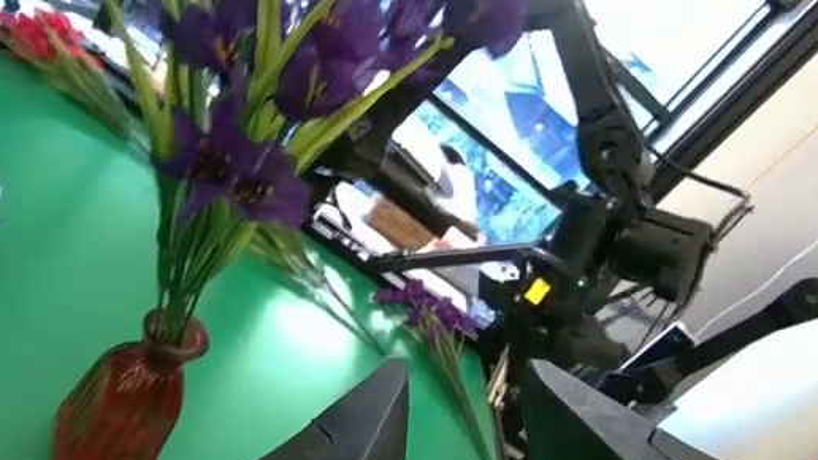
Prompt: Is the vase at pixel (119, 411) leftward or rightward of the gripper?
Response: left

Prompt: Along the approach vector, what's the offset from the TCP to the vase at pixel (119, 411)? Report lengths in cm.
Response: approximately 14.3 centimeters

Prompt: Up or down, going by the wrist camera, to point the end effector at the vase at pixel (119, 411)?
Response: down

